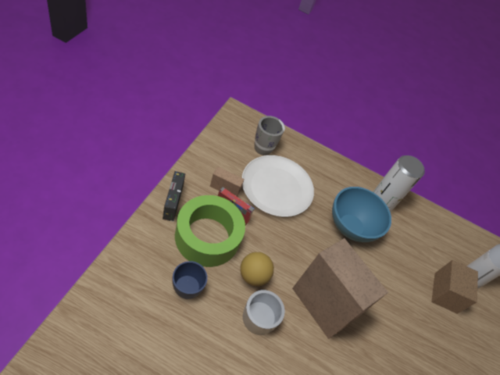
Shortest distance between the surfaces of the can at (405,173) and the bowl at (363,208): 1.1 cm
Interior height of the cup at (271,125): 6.8 cm
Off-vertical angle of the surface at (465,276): 90 deg
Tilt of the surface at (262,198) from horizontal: 1 deg
